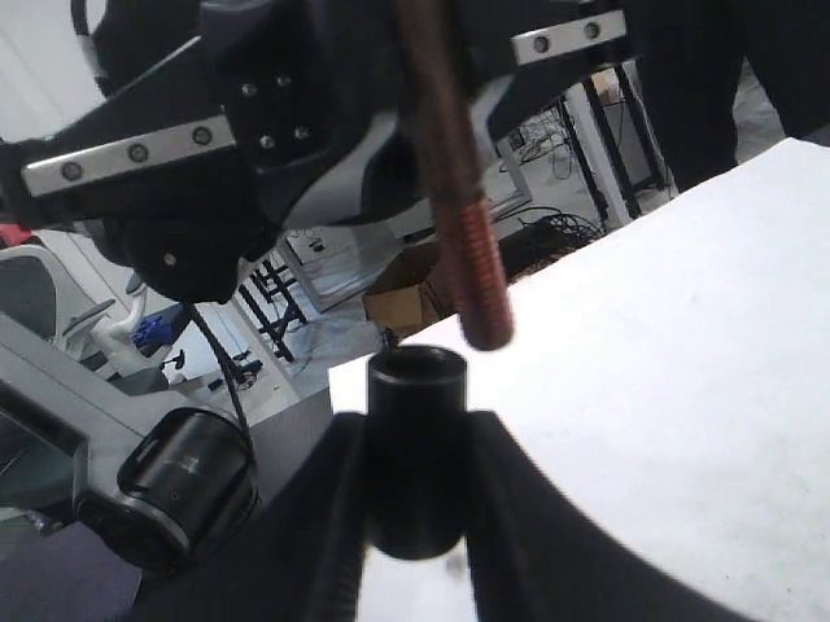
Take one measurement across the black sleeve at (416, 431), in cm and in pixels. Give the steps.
True size ≈ 3.6 cm
Edge pixels: (416, 345), (416, 560)
Size in pixels = 560 - 345 = 215 px
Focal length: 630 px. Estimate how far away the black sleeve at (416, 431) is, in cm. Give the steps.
Distance = focal length × true size / size in pixels = 630 × 3.6 / 215 = 10.5 cm
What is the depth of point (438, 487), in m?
0.107
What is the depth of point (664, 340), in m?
0.539
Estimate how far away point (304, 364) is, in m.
2.590
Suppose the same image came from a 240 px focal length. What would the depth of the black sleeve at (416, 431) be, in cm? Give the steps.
Distance = focal length × true size / size in pixels = 240 × 3.6 / 215 = 4.0 cm
